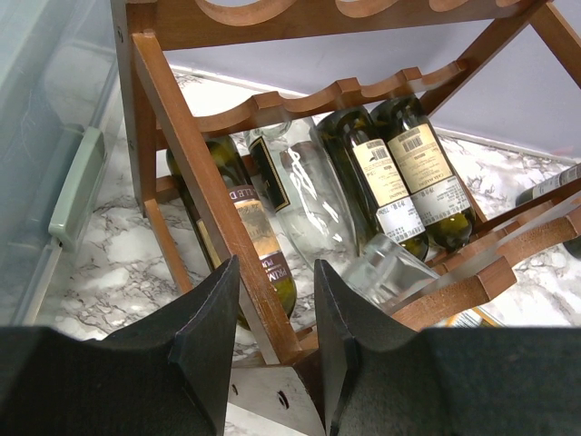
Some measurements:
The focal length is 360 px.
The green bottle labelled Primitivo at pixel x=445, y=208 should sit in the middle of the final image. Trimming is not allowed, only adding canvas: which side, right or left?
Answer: Right
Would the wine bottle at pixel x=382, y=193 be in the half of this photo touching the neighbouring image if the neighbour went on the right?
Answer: Yes
